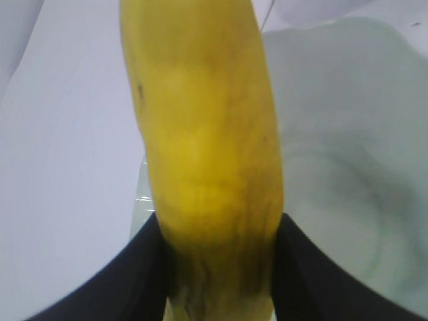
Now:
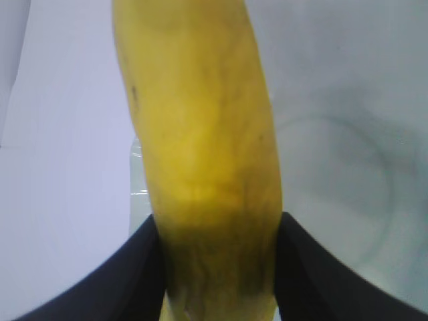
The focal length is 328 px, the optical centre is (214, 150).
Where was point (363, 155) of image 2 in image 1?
[356, 192]
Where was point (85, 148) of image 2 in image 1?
[90, 150]
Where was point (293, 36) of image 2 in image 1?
[305, 80]
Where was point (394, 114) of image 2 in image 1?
[387, 160]
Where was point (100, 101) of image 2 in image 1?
[112, 109]
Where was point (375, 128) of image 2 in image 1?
[369, 169]
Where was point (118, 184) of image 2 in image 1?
[121, 189]
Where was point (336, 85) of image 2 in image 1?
[339, 128]
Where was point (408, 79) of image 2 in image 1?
[401, 132]
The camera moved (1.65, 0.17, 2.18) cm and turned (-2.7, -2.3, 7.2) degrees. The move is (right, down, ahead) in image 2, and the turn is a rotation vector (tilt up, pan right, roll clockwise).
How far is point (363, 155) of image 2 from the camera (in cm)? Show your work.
In image 1: (356, 192)
Lens distortion: small
With the camera's turn undone = (356, 192) rotated by (2.7, 2.3, -7.2) degrees = (375, 158)
Shift in x = 375 - 363 = 12 px
Pixels from centre = 375 - 214 = 161 px
Depth = (focal length * move right - pixels from centre * move ahead) / shift = (328 * 1.65 - 161 * 2.18) / 12 = (541.2 - 350.98) / 12 = 190.22 / 12 = 15.9 cm
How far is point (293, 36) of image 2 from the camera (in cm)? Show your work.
In image 1: (305, 80)
Lens distortion: small
With the camera's turn undone = (305, 80) rotated by (2.7, 2.3, -7.2) degrees = (310, 51)
Shift in x = 310 - 293 = 17 px
Pixels from centre = 310 - 214 = 96 px
Depth = (focal length * move right - pixels from centre * move ahead) / shift = (328 * 1.65 - 96 * 2.18) / 17 = (541.2 - 209.28) / 17 = 331.92 / 17 = 19.5 cm
